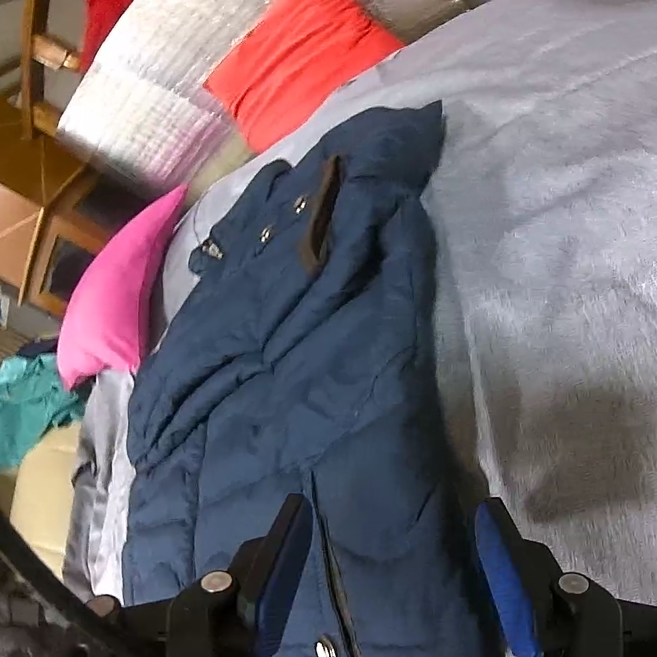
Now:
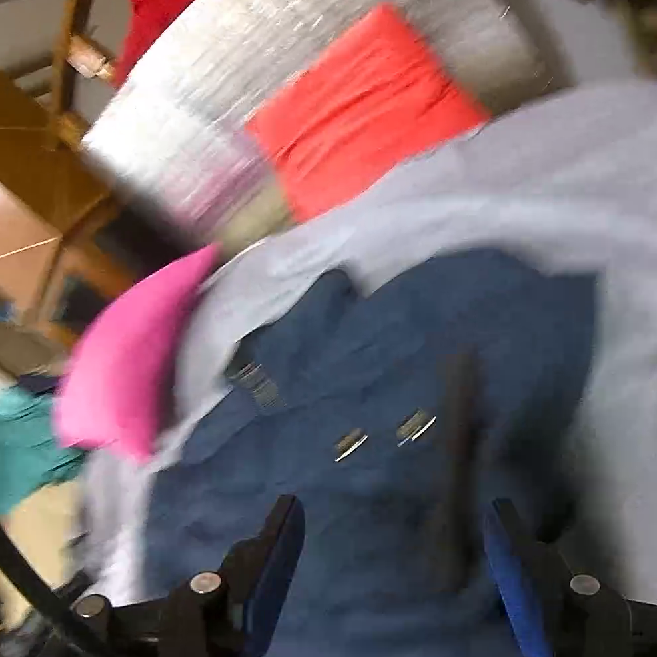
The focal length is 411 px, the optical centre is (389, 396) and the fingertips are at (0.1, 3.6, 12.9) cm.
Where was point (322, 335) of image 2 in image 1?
[261, 203]
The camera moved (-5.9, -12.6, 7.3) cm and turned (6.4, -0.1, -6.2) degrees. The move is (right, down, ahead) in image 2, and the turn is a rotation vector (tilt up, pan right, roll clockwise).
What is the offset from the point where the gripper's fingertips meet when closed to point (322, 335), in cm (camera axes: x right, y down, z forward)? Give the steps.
In image 1: (261, 203)
Lens distortion: too large to triangulate
Estimated depth ≈ 34.6 cm
Right of the camera ≈ -5.8 cm
Down from the camera ≈ -5.2 cm
Offset = (right, down, depth) - fingertips = (-5.8, -5.2, 34.6) - (0.1, 3.6, 12.9) = (-5.9, -8.8, 21.7) cm
Between the fingers? no
